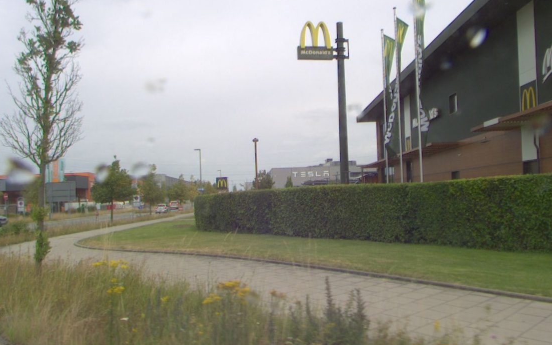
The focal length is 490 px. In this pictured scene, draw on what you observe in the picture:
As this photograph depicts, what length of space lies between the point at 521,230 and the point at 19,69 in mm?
10280

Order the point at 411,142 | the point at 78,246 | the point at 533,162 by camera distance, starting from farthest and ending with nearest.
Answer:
the point at 411,142 > the point at 533,162 > the point at 78,246

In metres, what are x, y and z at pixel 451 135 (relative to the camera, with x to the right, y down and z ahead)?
(10.68, -2.17, 29.99)

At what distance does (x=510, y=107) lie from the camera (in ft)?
73.1

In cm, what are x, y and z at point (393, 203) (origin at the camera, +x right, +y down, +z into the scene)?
(319, 83, 1326)

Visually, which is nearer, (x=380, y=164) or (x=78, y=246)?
(x=78, y=246)

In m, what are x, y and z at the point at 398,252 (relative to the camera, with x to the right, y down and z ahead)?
(2.79, 1.75, 11.08)

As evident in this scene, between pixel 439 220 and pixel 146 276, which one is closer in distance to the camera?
pixel 146 276

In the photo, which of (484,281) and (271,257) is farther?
(271,257)

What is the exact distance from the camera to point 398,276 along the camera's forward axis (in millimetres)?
8119

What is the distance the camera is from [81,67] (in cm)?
823

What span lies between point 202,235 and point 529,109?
14.4m

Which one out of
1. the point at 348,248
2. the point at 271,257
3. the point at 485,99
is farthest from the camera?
the point at 485,99

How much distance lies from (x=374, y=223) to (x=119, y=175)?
1115 inches

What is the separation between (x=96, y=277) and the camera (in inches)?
321

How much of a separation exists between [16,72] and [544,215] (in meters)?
10.4

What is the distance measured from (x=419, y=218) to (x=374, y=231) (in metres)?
1.48

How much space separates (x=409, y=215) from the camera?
42.5 feet

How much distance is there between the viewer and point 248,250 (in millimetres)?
11985

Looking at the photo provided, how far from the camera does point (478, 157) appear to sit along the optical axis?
2592 centimetres

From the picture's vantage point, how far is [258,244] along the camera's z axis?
44.6 ft

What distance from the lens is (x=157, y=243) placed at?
14981 millimetres

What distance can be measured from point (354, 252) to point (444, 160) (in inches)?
863
